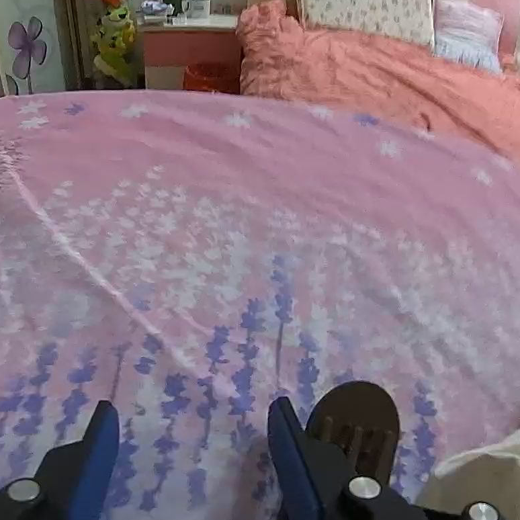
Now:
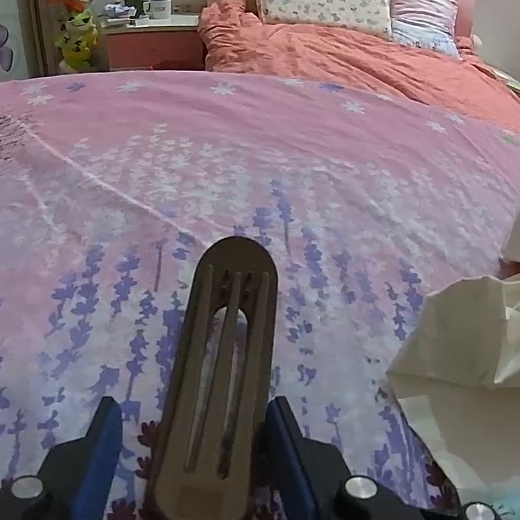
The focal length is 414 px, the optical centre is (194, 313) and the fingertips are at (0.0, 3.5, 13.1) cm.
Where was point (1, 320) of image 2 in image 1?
out of view
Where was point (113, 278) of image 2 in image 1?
[63, 391]
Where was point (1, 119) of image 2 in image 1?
out of view
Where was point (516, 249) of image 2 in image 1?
out of view
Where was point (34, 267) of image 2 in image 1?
out of view
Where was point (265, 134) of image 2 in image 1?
[279, 185]
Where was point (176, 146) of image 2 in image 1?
[168, 200]
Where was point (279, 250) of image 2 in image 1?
[265, 367]
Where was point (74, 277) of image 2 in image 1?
[21, 383]
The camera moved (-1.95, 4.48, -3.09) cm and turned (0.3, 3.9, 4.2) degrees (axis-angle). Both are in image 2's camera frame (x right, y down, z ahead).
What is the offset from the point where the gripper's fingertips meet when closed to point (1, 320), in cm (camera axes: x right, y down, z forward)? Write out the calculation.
Same point in image 1: out of view, so can't triangulate
Estimated depth: about 14.7 cm
Right of the camera: about -7.4 cm
Down from the camera: about 0.3 cm
From the fingertips = (right, down, depth) - fingertips = (-7.4, 0.3, 14.7) - (0.0, 3.5, 13.1) = (-7.4, -3.2, 1.6) cm
Is that point where the fingertips would close? no
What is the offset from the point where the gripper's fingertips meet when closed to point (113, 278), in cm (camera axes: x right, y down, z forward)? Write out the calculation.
Same point in image 1: (63, 391)
Lens distortion: small
Corrected for the turn = (63, 391) rotated by (-0.3, -3.9, -4.2) degrees = (38, 406)
Parallax in y = 406 - 278 = 128 px
Pixels from centre = 406 - 313 = 93 px
Depth = (focal length * move down - pixels from centre * move ahead) / parallax = (414 * 4.48 - 93 * (-3.09)) / 128 = (1854.72 - (-287.37)) / 128 = 2142.09 / 128 = 16.7 cm
Right of the camera = (x - centre x) * depth / focal length = (113 - 194) * 16.7 / 414 = -3.3 cm
Down from the camera = (y - centre y) * depth / focal length = (278 - 313) * 16.7 / 414 = -1.4 cm
From the fingertips = (right, down, depth) - fingertips = (-3.3, -1.4, 16.7) - (0.0, 3.5, 13.1) = (-3.3, -4.9, 3.6) cm
Is that point where the fingertips would close? no
